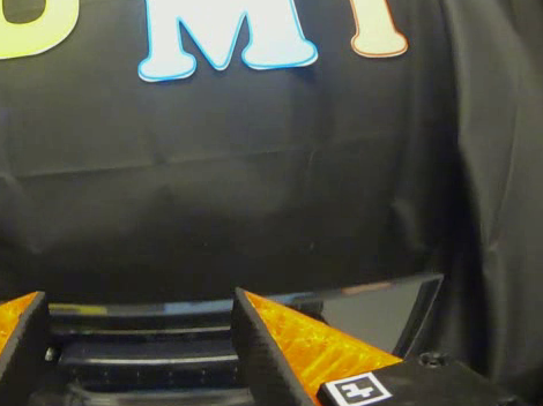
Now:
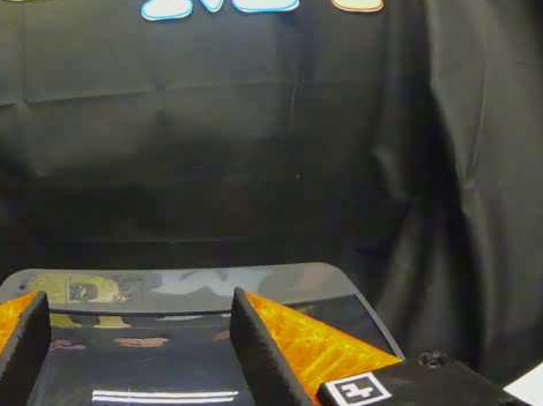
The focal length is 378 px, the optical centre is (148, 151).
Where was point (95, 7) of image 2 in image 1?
[86, 65]
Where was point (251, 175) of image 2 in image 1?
[264, 248]
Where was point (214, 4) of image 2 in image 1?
[220, 60]
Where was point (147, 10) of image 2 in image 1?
[144, 70]
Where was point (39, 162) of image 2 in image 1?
[34, 238]
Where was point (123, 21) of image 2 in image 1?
[117, 82]
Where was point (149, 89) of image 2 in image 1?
[150, 160]
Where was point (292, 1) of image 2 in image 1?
[310, 54]
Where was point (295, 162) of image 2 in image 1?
[311, 230]
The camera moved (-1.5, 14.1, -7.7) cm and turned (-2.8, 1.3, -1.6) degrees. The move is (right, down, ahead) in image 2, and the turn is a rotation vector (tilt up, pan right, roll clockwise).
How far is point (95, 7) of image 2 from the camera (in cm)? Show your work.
In image 1: (86, 65)
Lens distortion: too large to triangulate
Estimated depth ≈ 80.5 cm
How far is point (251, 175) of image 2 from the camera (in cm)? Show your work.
In image 1: (264, 248)
Lens distortion: too large to triangulate
Estimated depth ≈ 85.3 cm
